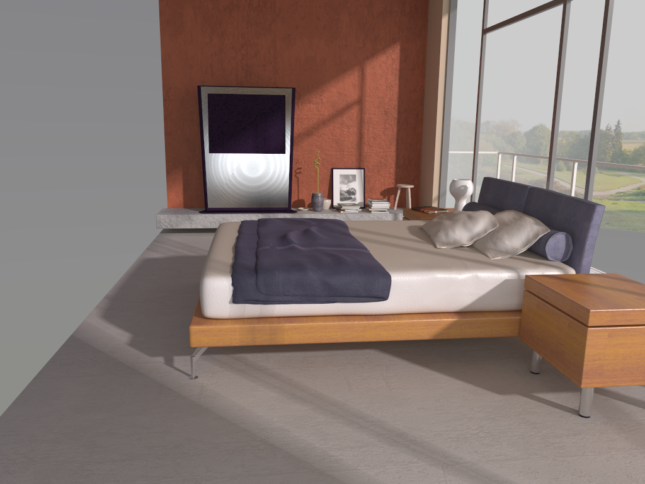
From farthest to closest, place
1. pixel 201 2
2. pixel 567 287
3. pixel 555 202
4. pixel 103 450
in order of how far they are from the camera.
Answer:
1. pixel 201 2
2. pixel 555 202
3. pixel 567 287
4. pixel 103 450

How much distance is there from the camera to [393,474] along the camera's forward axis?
2259mm

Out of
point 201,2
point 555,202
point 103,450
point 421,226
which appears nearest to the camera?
point 103,450

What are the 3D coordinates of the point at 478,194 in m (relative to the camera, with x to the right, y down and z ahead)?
(6.73, -2.05, 24.10)

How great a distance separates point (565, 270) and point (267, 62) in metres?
5.19

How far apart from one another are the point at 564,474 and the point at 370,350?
1.43m

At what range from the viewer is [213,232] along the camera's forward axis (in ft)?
23.9

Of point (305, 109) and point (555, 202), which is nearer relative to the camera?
point (555, 202)

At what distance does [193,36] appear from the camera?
7.14 meters

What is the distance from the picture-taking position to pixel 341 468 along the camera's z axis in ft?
7.52

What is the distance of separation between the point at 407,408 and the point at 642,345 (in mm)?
1143

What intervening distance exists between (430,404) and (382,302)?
0.63 meters

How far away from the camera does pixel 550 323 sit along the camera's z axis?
290cm

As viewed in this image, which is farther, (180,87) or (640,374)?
(180,87)

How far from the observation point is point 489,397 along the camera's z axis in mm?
2917

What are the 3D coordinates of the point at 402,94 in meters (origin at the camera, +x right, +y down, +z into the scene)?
(1.09, -2.01, 7.61)

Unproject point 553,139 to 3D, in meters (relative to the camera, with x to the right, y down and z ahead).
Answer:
(1.89, -0.84, 4.57)

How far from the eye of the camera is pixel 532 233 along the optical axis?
359cm

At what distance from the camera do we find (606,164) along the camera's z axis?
16.8 ft

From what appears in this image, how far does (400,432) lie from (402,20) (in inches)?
244

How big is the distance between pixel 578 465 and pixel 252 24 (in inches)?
253

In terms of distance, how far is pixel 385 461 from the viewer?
2.34m

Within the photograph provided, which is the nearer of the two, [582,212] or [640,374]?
[640,374]
